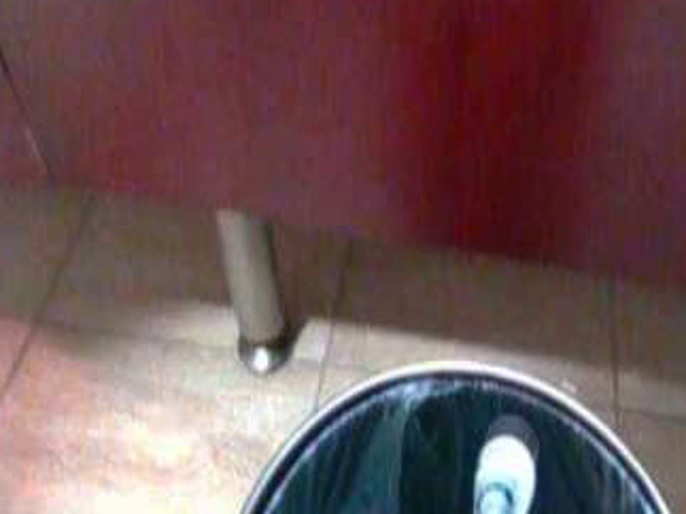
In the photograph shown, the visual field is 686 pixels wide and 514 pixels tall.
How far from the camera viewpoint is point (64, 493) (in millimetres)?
687

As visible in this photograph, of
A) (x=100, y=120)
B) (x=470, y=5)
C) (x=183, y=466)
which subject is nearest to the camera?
(x=470, y=5)

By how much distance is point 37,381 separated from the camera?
2.487ft

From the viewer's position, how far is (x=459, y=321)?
0.761 metres

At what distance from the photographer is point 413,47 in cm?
46.8

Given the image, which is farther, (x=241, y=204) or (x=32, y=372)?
(x=32, y=372)

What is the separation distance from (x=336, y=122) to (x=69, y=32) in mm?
186

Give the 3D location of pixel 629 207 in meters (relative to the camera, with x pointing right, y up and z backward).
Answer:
(0.213, 0.029, -0.495)

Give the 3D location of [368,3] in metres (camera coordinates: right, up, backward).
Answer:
(0.018, 0.121, -0.460)

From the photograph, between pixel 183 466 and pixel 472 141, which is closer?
pixel 472 141

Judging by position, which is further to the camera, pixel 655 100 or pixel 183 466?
pixel 183 466

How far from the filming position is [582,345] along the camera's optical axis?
733mm

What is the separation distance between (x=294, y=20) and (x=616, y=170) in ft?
0.775

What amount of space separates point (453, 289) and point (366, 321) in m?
0.104

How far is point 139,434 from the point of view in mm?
716

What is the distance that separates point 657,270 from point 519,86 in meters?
0.169

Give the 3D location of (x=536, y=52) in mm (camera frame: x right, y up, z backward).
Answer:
(126, 100, -448)

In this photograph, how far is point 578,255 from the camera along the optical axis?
1.743 feet

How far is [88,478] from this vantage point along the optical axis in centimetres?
69.3

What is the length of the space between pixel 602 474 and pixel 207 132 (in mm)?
345

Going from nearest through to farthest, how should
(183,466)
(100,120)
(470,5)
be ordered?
(470,5) → (100,120) → (183,466)

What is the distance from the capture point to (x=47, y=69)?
0.545m

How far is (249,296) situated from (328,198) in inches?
7.12
